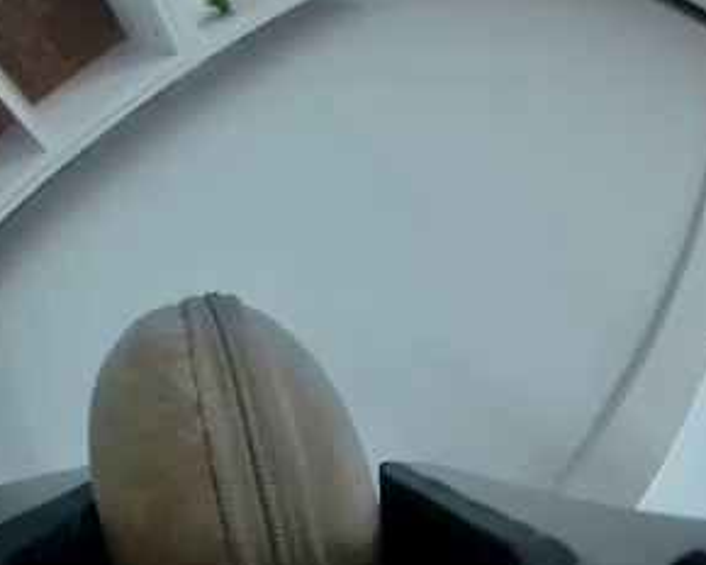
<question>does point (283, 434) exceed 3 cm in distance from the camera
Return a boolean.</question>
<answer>True</answer>
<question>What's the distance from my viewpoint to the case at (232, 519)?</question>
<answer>Approx. 6.8 cm.</answer>
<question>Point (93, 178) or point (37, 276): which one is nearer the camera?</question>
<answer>Point (37, 276).</answer>
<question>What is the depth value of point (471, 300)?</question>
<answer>Approx. 50.4 cm.</answer>
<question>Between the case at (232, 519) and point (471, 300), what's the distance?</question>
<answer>Approx. 47.4 cm.</answer>
